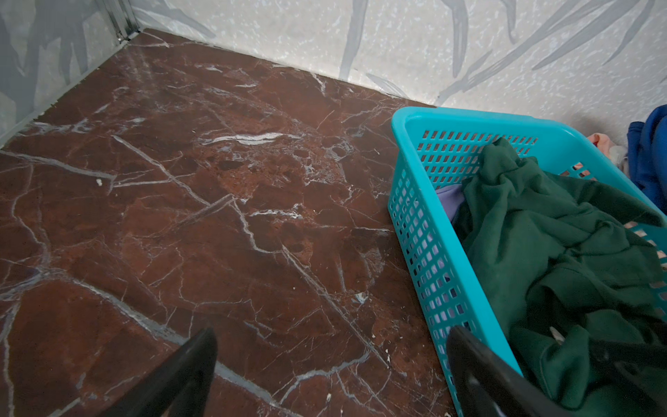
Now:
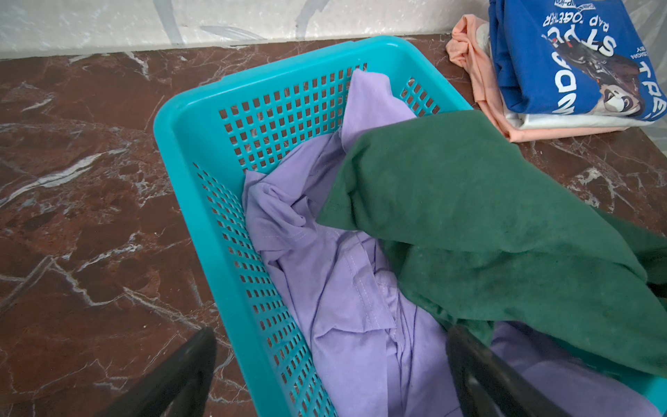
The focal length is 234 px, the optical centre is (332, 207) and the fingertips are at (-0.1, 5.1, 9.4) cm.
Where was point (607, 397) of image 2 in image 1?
out of view
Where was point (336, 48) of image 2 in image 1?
[520, 117]
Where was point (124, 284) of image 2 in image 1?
[283, 242]
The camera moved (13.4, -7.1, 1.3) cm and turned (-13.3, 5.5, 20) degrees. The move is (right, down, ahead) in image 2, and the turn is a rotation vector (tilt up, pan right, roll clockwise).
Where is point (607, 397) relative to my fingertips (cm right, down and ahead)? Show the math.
Same point in image 1: out of view, so can't triangulate
Depth ≈ 15.1 cm
Right of the camera ≈ 17.9 cm
Down from the camera ≈ 11.5 cm
Offset = (right, down, depth) - fingertips = (17.9, 11.5, 15.1) - (-0.1, 5.1, 9.4) = (18.0, 6.4, 5.7) cm
Between the fingers? no
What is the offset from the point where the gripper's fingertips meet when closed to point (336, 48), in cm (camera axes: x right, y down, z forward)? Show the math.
Same point in image 1: (520, 117)
Lens distortion: small
Without the rotation = (520, 117) rotated by (13.3, -5.5, -20) degrees = (457, -7)
Disparity in x = 457 - 336 = 121 px
Pixels from centre = 457 - 332 = 125 px
Depth = (focal length * move right - pixels from centre * move ahead) / disparity = (234 * 13.4 - 125 * 1.3) / 121 = (3135.6 - 162.5) / 121 = 2973.1 / 121 = 24.6 cm
Right of the camera ≈ 0.4 cm
Down from the camera ≈ -15.7 cm
Offset = (right, down, depth) - fingertips = (0.4, -15.7, 24.6) - (-0.1, 5.1, 9.4) = (0.5, -20.8, 15.2) cm
Between the fingers? no
